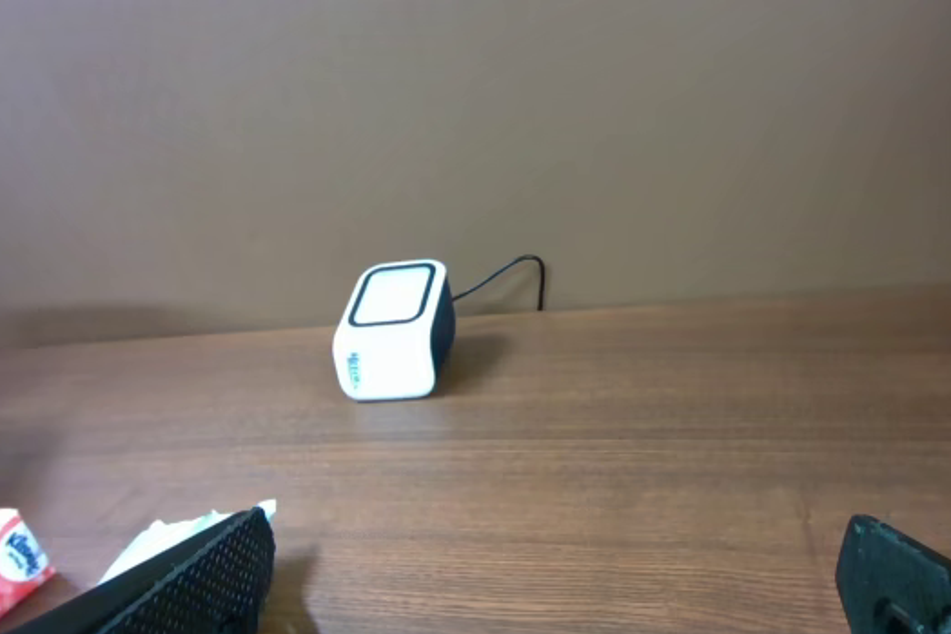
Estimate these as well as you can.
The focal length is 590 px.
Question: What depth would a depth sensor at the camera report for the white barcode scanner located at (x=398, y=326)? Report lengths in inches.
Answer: 19.9in

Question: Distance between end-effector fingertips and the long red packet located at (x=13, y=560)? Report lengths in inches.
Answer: 16.6in

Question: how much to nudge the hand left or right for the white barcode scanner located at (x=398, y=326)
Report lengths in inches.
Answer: left 5.4in

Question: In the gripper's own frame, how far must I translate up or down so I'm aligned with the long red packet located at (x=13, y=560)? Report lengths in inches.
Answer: down 7.9in

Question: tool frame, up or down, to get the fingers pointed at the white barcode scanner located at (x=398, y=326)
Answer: down

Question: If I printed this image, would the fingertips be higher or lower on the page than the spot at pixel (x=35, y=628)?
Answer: higher

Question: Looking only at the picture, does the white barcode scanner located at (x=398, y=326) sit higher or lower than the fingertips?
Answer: higher

